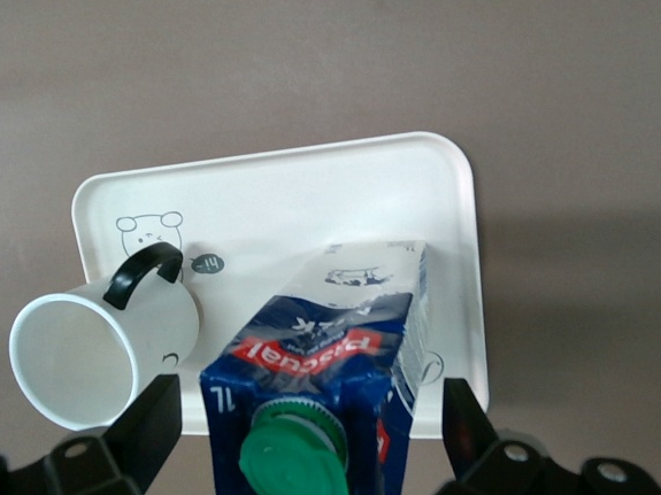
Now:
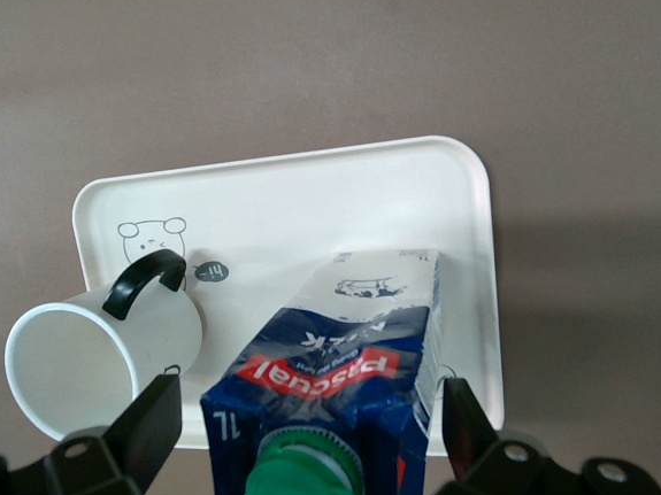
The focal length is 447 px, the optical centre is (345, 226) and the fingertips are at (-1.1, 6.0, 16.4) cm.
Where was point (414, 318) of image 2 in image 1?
[398, 303]
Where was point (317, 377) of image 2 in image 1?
[306, 357]
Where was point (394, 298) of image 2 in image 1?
[381, 285]
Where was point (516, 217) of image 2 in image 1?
[501, 210]
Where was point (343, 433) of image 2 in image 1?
[328, 404]
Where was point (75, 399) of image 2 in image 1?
[77, 386]
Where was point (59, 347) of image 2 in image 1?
[61, 336]
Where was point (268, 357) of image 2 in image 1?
[261, 339]
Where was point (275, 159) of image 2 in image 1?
[268, 154]
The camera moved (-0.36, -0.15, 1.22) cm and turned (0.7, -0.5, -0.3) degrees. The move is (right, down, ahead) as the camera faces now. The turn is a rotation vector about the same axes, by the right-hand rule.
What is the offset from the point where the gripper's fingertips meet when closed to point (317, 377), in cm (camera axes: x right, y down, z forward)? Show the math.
Match in image 1: (306, 357)
Lens distortion: small, but the shift is too small to rely on once the turn is undone
Estimated depth ≈ 15.3 cm
Right of the camera = (x - centre x) · depth / focal length = (317 - 345) · 15.3 / 447 = -1.0 cm
Down from the camera = (y - centre y) · depth / focal length = (377 - 226) · 15.3 / 447 = 5.2 cm
From the fingertips = (right, down, depth) - fingertips = (-1.0, 5.2, 15.3) - (-1.1, 6.0, 16.4) = (0.1, -0.8, -1.1) cm
Would closing now pinch that exact spot? yes
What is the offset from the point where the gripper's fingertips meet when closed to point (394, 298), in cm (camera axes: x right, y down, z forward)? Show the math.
Match in image 1: (381, 285)
Lens distortion: small
Without the rotation = (381, 285) rotated by (-0.7, 0.5, 0.3) degrees = (385, 291)
Disparity in x = 385 - 394 = -9 px, too small to triangulate
Estimated depth ≈ 20.6 cm
Right of the camera = (x - centre x) · depth / focal length = (394 - 345) · 20.6 / 447 = 2.3 cm
Down from the camera = (y - centre y) · depth / focal length = (298 - 226) · 20.6 / 447 = 3.3 cm
From the fingertips = (right, down, depth) - fingertips = (2.3, 3.3, 20.6) - (-1.1, 6.0, 16.4) = (3.4, -2.7, 4.2) cm
Would closing now pinch that exact spot? no
